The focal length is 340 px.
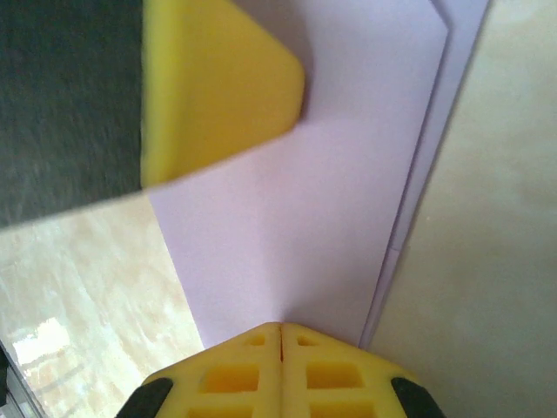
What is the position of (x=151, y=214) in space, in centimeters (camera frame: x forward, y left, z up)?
(12.2, 4.5, -0.1)

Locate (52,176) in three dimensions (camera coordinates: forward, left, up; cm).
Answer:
(5.3, 3.5, 0.6)

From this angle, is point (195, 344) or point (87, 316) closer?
point (195, 344)

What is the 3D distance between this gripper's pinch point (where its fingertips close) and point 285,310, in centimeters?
0.9

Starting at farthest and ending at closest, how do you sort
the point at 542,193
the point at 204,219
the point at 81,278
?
the point at 81,278 → the point at 204,219 → the point at 542,193

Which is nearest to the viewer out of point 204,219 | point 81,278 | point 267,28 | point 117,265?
point 267,28

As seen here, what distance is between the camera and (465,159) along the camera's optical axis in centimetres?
6.4

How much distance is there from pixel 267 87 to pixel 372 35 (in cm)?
2.5

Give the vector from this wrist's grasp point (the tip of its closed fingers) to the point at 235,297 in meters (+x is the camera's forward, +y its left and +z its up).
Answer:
(0.011, 0.014, 0.010)

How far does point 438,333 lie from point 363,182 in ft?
0.117

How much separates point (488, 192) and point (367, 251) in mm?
27

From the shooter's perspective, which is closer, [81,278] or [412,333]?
[412,333]

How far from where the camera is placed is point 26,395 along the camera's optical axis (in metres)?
0.242

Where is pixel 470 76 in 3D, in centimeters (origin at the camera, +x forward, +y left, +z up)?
(6.1, -3.5, 2.5)

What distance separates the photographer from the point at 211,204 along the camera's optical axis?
10.4 cm

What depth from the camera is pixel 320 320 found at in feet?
0.288

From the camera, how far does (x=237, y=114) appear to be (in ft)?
0.206

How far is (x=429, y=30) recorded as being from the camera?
6.4cm

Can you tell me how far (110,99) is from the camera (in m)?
0.051

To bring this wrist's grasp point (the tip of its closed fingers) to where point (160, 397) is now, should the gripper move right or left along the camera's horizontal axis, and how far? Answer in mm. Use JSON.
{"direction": "left", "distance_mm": 21}

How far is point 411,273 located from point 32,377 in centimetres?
26.6

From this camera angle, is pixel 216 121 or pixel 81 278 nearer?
pixel 216 121

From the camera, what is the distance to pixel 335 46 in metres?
0.075

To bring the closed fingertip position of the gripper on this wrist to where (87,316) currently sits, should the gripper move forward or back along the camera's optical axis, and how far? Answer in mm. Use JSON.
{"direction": "forward", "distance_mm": 72}

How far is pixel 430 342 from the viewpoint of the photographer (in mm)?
72

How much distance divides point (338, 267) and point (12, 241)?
8.66 inches

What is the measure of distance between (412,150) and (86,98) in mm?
58
